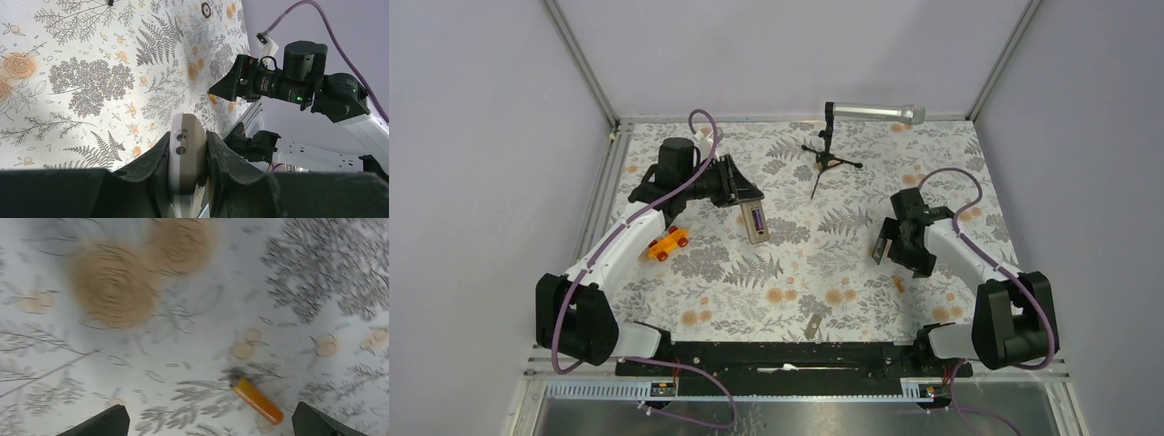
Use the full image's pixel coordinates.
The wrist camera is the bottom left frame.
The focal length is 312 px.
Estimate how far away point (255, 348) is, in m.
0.179
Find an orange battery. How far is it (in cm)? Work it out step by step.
Position in the image: (256, 401)
Opposite edges: (234, 379), (282, 421)
Span in the image = √((282 − 234)² + (421 − 379)²) = 64 px
Actual span ≈ 4.1 cm
Distance = focal length × actual span ÷ span in the image = 312 × 4.1 ÷ 64 = 20.0 cm
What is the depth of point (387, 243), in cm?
14.6
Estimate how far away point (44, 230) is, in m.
0.143
